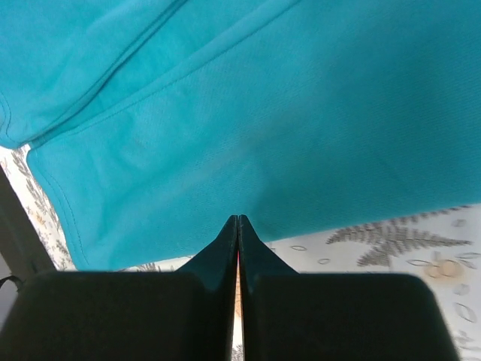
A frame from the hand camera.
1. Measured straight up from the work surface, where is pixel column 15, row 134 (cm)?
2.2 cm.
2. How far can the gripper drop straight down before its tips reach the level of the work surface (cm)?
2.4 cm.
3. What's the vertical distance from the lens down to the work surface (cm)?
13.8 cm.
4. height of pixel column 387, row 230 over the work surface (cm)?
0.0 cm.
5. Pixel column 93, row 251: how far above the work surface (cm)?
1.6 cm.
